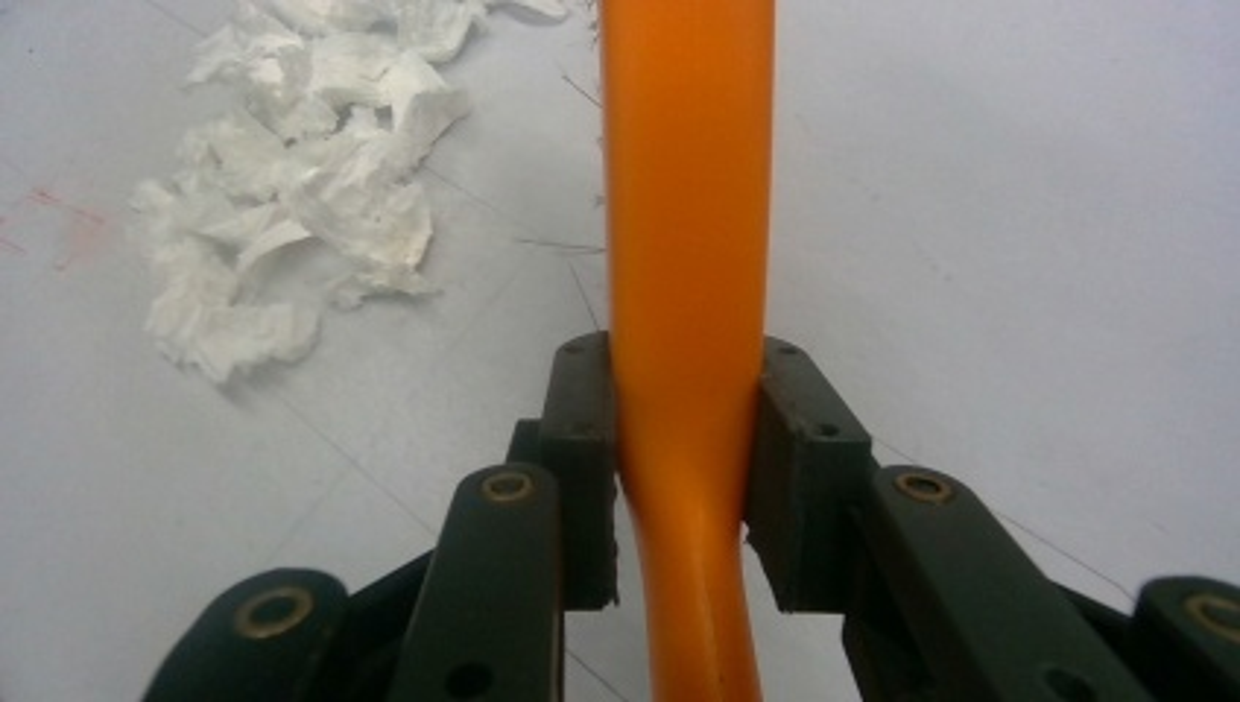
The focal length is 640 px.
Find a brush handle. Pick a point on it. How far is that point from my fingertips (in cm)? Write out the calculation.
Where the fingertips would meet: pixel (669, 387), depth: about 11.2 cm
Brush handle: pixel (688, 220), depth: about 8.5 cm
Ahead = object depth - fingertip depth = 8.5 - 11.2 = -2.7 cm
Right of the fingertips: about 0.0 cm
Down from the fingertips: about -2.4 cm
Distance = sqrt(ahead^2 + right^2 + down^2) = sqrt((-2.7)^2 + 0.0^2 + (-2.4)^2) = 3.6 cm
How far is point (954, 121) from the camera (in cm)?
21.1
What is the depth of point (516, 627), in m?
0.052
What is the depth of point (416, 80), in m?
0.243
